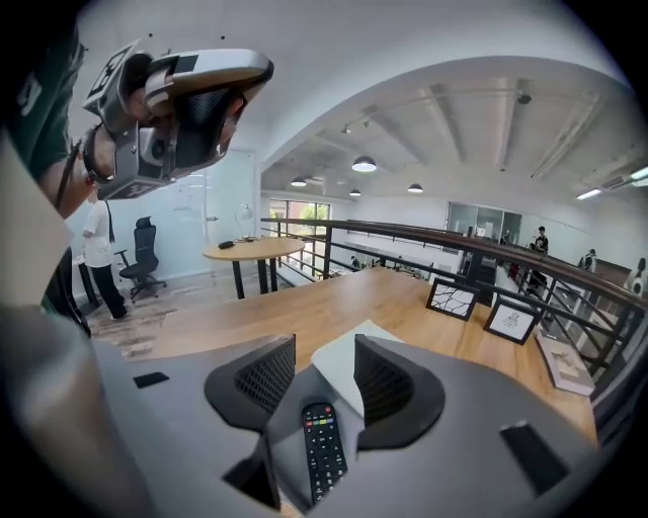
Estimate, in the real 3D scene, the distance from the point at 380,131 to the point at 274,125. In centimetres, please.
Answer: 255.1 centimetres
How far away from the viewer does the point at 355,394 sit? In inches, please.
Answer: 6.1 inches
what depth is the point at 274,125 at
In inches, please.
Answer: 84.5 inches
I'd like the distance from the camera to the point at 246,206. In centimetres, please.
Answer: 148.2 centimetres
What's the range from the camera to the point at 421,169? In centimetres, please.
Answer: 487.7 centimetres
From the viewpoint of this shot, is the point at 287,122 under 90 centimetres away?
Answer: No
